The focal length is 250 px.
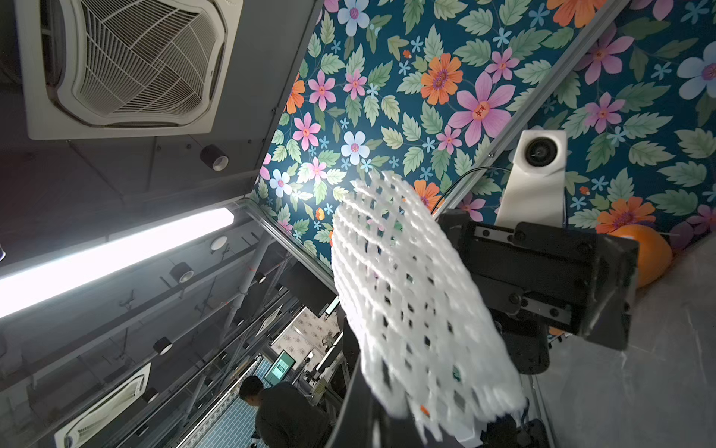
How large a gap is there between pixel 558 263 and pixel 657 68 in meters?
0.59

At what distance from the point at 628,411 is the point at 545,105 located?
0.53 metres

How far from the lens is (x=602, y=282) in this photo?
5.46 inches

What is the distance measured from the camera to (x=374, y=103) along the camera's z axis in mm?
648

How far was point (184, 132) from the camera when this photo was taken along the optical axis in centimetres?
176.5

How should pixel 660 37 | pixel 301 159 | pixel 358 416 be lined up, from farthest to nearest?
pixel 301 159, pixel 660 37, pixel 358 416

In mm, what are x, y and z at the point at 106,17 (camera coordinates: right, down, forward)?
(-1102, -779, 1046)

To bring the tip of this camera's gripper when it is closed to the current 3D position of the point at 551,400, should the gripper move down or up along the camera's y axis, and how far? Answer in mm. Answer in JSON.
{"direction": "down", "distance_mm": 301}

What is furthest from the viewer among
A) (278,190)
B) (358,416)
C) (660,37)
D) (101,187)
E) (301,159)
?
(101,187)

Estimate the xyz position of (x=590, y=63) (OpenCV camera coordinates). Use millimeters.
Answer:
(436, -285, 494)

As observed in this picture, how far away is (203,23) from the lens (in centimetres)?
134.7

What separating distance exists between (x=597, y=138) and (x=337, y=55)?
2.025 feet

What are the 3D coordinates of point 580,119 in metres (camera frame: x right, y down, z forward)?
(0.442, -0.193, 0.526)

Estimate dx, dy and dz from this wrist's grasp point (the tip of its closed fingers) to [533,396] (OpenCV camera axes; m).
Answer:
(0.360, 0.316, 0.456)

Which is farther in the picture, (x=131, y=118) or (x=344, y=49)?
(x=131, y=118)

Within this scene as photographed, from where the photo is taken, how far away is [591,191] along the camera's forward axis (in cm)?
55.7

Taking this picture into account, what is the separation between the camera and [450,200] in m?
0.62

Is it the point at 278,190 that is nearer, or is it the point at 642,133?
the point at 642,133

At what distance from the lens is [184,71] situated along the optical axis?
1.43m

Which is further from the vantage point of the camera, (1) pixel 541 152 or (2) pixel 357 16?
(2) pixel 357 16

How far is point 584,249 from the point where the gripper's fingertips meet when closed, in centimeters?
14.8

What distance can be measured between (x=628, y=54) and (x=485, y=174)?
0.31m

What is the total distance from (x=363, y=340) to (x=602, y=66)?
687 mm

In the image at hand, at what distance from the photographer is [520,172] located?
8.10 inches

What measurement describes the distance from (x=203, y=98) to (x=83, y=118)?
0.60 meters

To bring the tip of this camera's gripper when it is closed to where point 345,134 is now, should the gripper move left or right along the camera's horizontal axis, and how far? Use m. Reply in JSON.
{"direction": "left", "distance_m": 0.066}

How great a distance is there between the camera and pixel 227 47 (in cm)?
154.5
